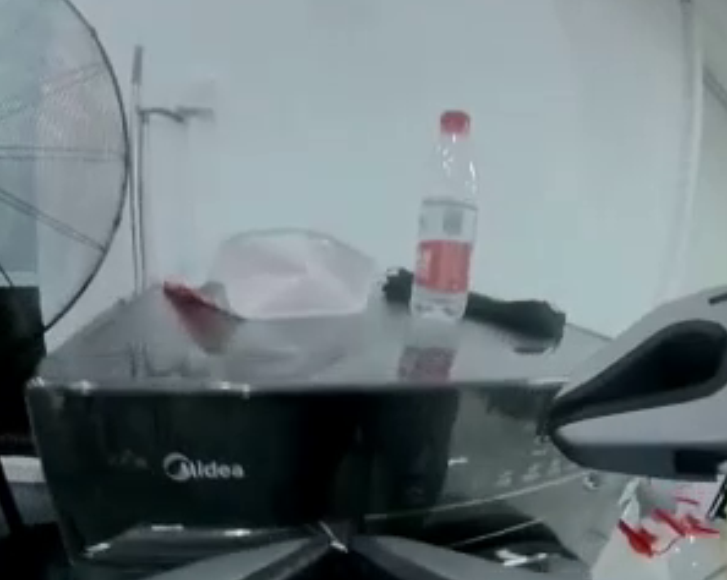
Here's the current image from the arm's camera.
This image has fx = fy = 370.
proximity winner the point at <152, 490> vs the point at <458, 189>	The point at <152, 490>
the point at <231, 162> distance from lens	84.8cm
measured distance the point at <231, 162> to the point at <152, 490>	81.7cm
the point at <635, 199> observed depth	129.8cm
